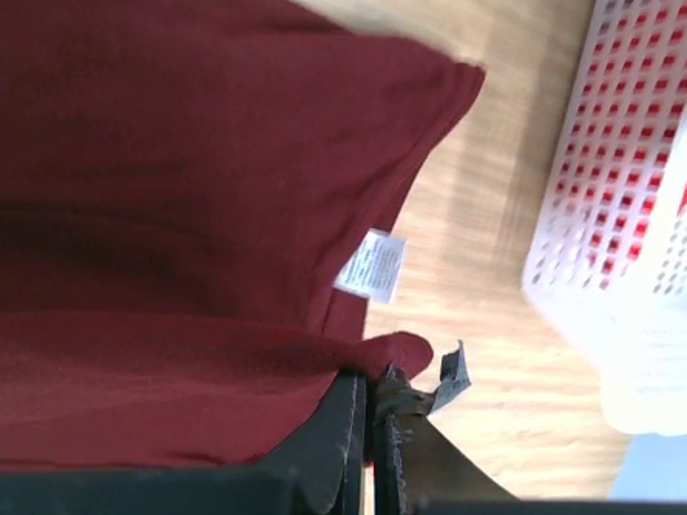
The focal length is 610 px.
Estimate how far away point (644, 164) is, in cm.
26.7
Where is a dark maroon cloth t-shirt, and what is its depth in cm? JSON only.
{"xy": [144, 156], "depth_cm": 22.6}
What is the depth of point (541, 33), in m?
0.315
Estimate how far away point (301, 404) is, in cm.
28.2
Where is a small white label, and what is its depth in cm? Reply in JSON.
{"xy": [371, 273], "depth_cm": 28.8}
